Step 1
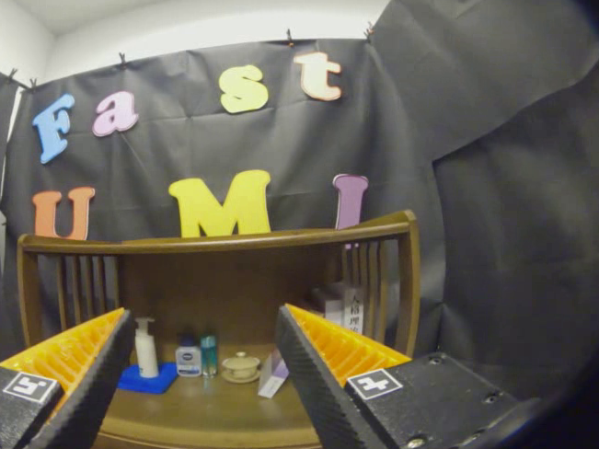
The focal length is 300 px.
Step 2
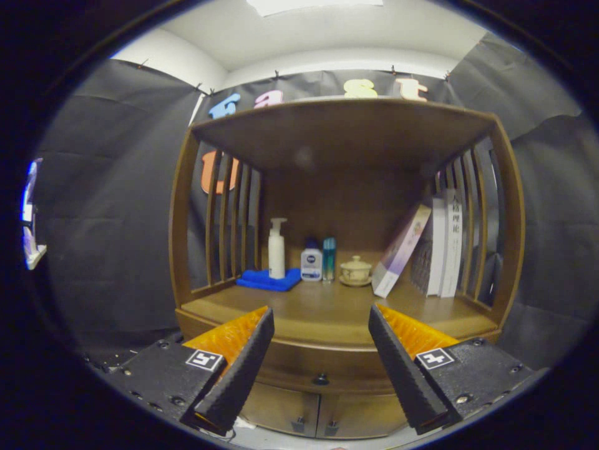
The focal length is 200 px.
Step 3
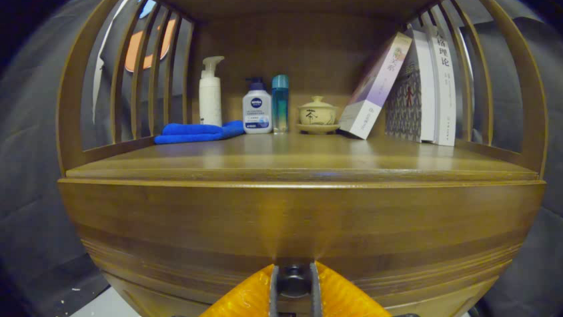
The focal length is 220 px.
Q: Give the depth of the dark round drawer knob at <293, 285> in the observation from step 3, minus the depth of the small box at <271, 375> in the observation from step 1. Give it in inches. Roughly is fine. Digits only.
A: -16
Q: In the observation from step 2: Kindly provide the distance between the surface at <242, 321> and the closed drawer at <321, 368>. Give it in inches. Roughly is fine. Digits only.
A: 7
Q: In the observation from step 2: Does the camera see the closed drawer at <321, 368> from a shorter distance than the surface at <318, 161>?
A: Yep
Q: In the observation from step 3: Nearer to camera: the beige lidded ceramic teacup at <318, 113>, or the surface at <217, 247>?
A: surface at <217, 247>
